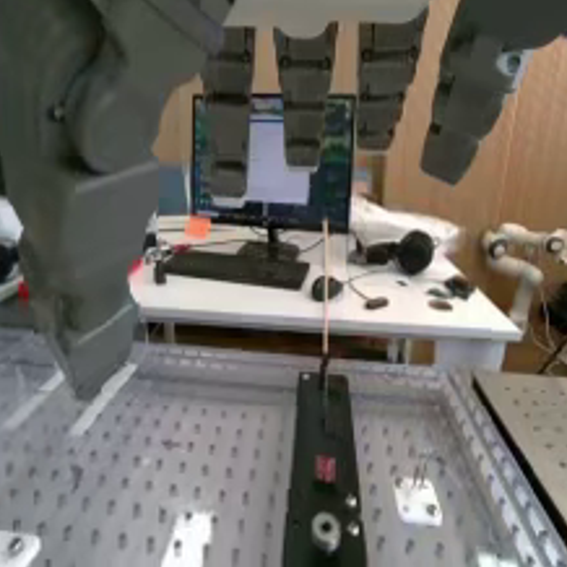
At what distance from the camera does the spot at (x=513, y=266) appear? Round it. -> 245 cm
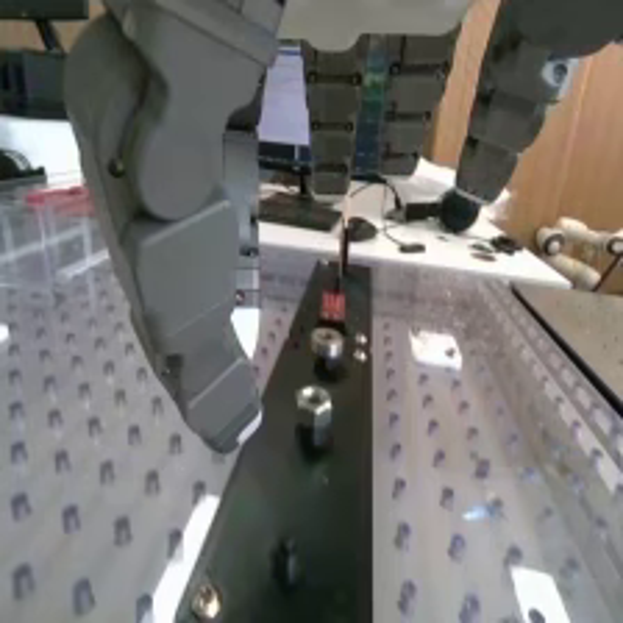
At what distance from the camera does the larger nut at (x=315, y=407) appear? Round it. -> 20 cm
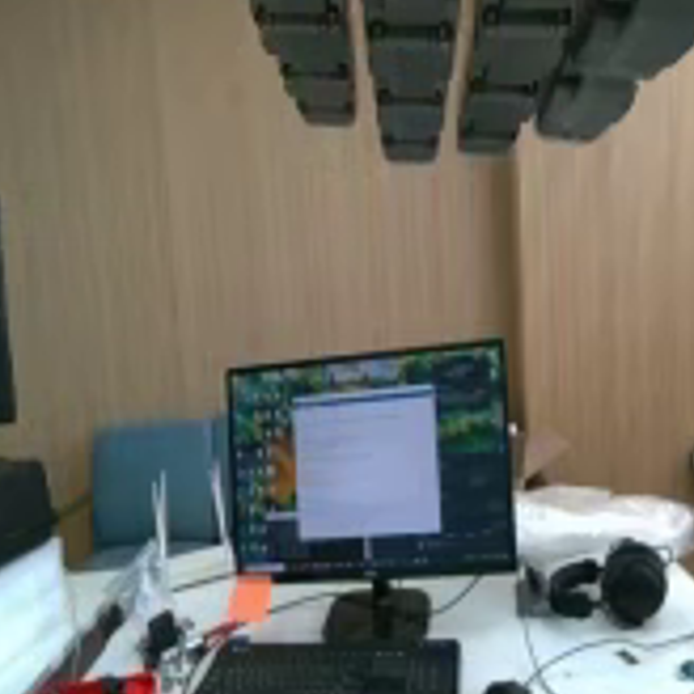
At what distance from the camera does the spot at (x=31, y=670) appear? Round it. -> 112 cm
